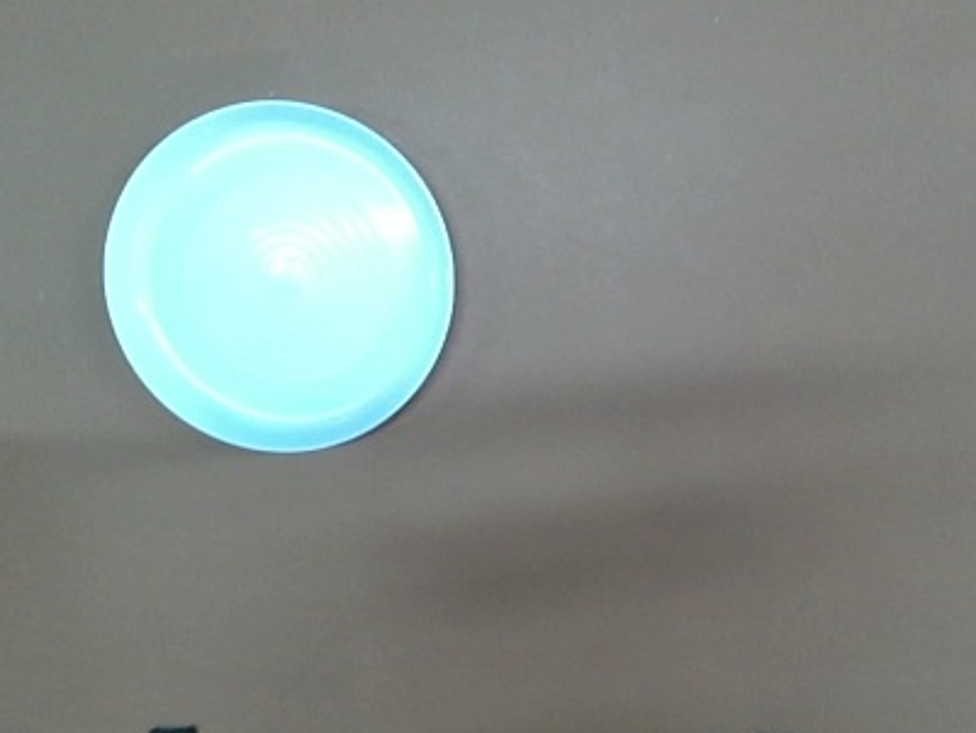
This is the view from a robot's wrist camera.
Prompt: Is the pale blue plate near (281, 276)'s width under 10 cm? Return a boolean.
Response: False

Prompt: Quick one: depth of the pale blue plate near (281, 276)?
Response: Around 51.2 cm

